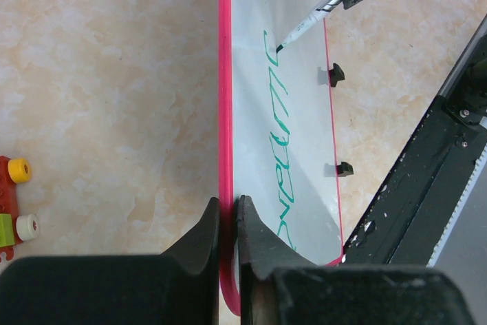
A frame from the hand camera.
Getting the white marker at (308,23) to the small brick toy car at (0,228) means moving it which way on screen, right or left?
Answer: left
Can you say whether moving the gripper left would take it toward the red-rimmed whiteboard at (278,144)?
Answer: no
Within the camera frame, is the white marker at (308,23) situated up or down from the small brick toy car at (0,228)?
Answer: up
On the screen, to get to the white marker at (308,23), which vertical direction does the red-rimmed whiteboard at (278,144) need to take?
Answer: up
